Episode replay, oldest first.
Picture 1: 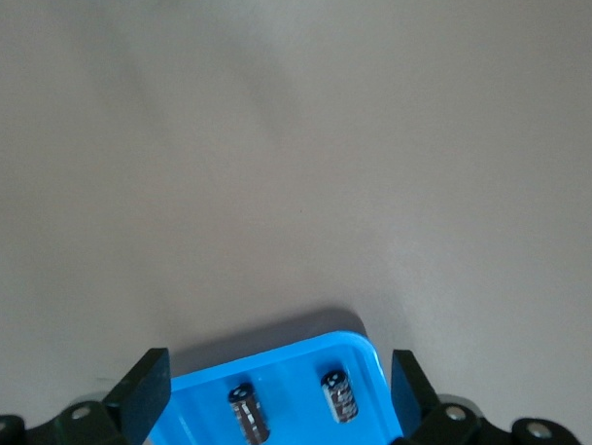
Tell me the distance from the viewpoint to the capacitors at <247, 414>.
It's about 15.7 inches away.

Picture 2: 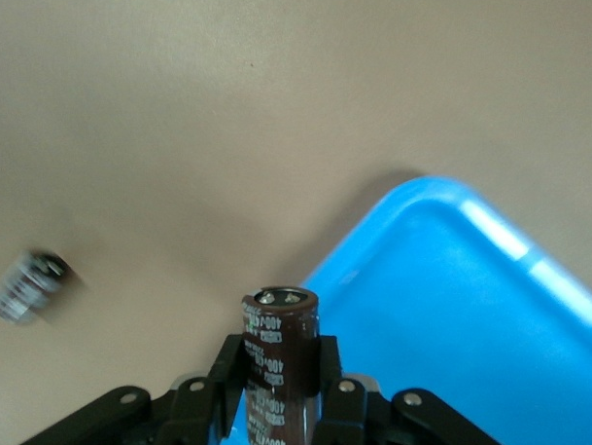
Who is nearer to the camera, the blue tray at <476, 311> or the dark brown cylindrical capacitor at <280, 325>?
It's the dark brown cylindrical capacitor.

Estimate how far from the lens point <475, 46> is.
Depth: 9.1 inches.

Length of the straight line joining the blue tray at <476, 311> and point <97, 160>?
They're about 11.2 inches apart.

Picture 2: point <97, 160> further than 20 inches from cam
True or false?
false

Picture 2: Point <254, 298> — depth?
I'd say 6.0 inches.

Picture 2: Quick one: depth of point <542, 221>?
Somewhere near 9.5 inches.

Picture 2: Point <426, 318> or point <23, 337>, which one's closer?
It looks like point <426, 318> is nearer.

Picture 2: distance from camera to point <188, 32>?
Roughly 9.9 inches from the viewpoint.

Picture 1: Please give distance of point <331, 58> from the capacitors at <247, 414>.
Close to 14.5 inches.

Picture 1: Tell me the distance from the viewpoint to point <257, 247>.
15.0 inches, roughly.

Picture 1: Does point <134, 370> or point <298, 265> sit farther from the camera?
The farther one is point <298, 265>.

